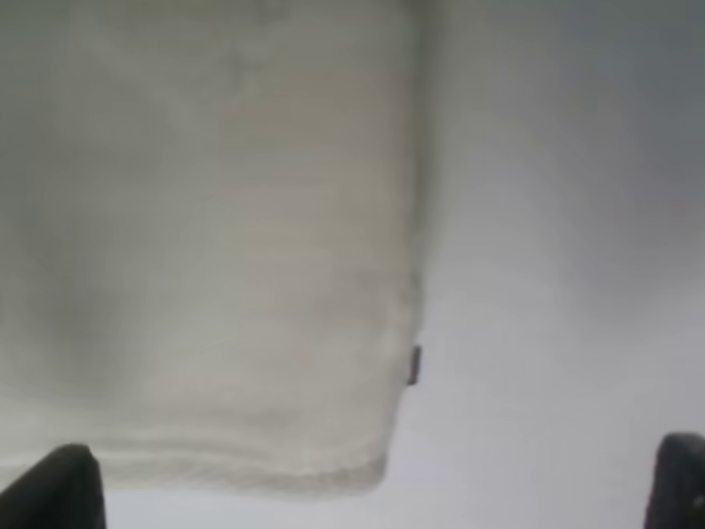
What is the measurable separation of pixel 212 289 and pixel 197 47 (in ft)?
0.12

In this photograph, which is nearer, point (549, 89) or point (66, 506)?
point (66, 506)

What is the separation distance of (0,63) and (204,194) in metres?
0.03

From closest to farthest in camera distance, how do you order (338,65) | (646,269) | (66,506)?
(66,506)
(338,65)
(646,269)

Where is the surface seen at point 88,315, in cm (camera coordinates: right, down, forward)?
(-4.2, 0.8, 13.3)

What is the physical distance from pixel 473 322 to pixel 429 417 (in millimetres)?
21

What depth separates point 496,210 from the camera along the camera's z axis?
0.14m

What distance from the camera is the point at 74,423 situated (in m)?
0.14

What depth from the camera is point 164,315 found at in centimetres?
13.3

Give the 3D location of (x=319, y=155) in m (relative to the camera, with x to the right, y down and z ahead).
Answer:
(-0.005, -0.016, 0.124)

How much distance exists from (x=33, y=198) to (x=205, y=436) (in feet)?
0.16

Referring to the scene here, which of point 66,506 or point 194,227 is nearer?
point 66,506

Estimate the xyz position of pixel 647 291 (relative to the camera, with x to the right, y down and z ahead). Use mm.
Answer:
(52, 5, 149)

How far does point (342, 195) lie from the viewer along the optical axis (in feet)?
0.42

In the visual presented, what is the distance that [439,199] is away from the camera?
13.6cm

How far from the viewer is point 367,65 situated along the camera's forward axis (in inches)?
4.70

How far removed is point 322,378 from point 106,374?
0.117 feet

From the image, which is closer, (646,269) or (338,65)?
(338,65)

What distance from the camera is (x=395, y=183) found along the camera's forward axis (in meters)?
0.13

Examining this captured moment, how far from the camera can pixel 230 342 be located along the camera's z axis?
0.14m

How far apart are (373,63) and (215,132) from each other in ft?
0.08

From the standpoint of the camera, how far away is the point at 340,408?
0.15m

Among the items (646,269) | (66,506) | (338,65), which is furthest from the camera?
(646,269)
